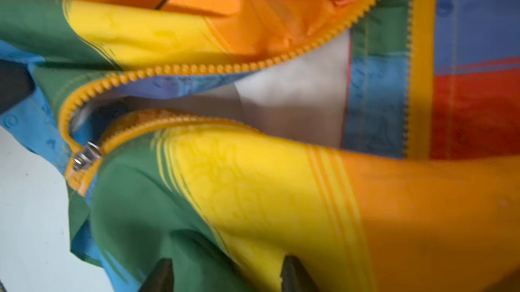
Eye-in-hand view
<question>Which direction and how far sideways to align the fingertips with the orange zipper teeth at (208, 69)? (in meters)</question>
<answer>left 0.007</answer>
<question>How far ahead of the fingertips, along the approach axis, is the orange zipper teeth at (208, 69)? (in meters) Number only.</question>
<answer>0.057</answer>
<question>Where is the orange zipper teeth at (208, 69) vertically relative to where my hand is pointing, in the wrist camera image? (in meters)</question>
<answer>up 0.053</answer>
